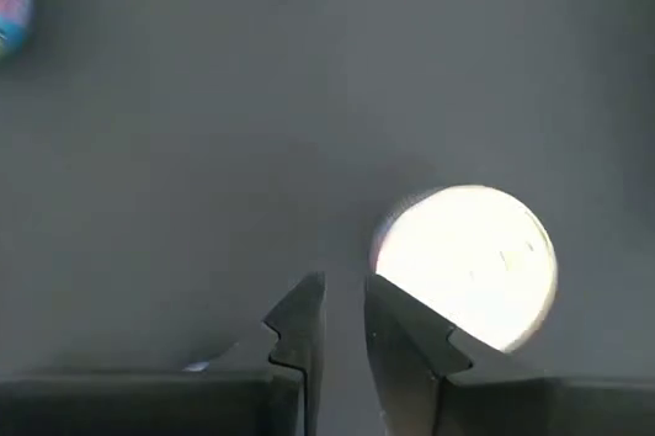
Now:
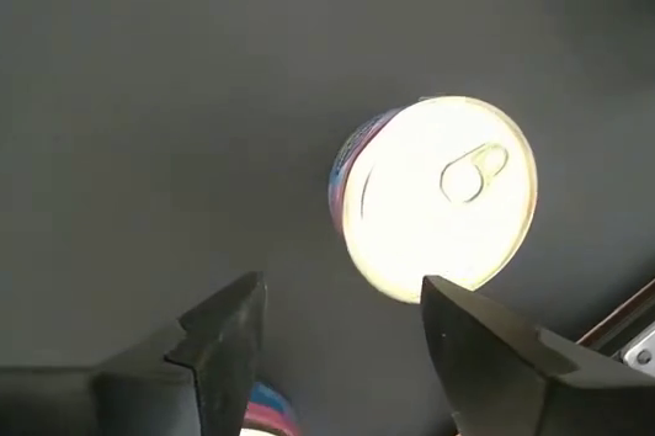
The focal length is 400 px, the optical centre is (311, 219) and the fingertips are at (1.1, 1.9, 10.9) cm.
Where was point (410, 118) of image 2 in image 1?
[450, 200]
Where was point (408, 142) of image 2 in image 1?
[443, 217]
